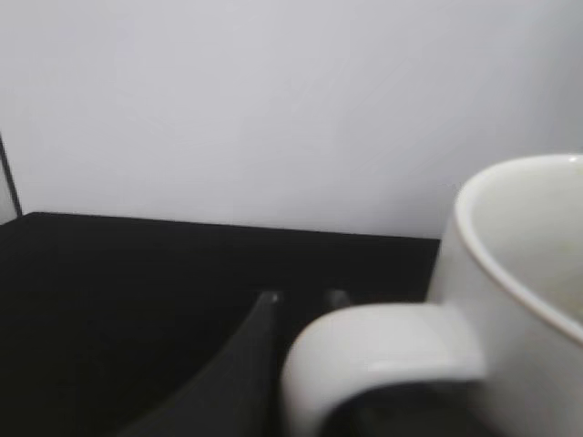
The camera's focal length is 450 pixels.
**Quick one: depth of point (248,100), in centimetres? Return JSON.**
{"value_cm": 31.8}

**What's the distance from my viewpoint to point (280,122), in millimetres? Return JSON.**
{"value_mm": 325}

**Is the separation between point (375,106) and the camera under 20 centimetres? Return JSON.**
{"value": false}

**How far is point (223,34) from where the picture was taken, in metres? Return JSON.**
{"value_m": 0.296}

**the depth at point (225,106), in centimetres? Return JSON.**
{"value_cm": 32.1}

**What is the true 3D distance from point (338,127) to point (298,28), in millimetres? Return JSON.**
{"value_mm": 72}

